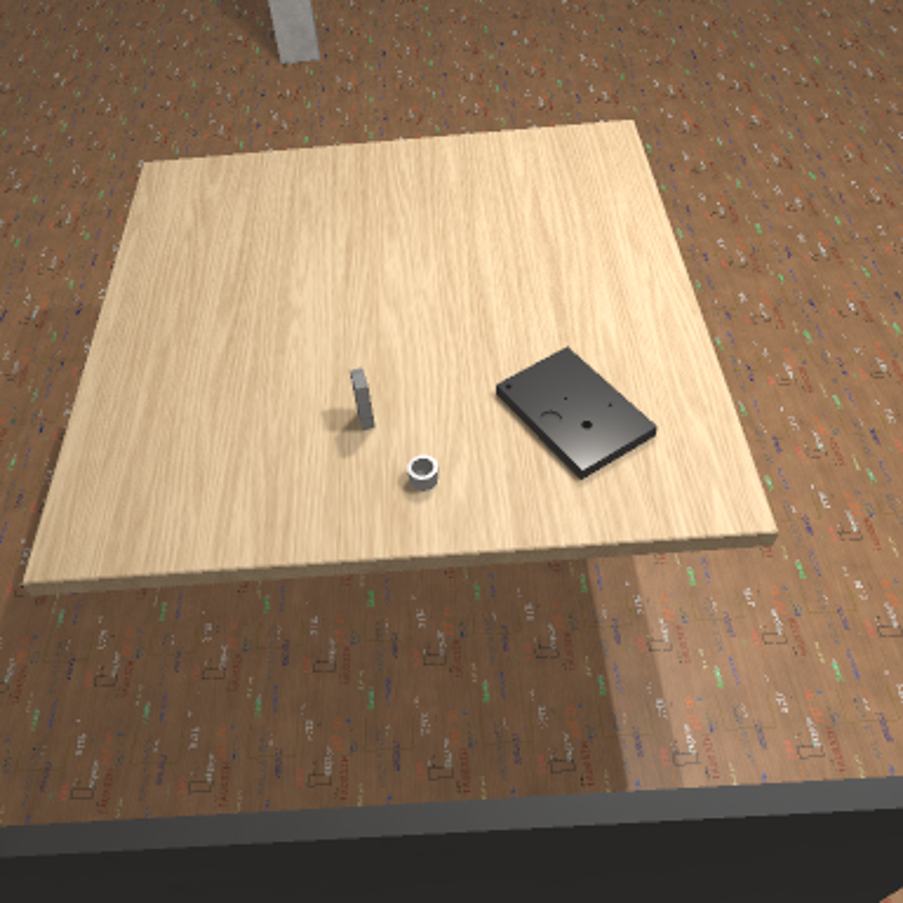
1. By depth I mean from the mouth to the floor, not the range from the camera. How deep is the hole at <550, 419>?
0.4 centimeters
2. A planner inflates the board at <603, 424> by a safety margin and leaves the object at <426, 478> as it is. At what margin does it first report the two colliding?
12.8 centimeters
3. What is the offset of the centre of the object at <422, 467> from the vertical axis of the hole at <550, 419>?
16.7 centimeters
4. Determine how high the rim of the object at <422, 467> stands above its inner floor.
2.0 centimeters
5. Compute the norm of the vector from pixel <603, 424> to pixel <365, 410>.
28.1 centimeters
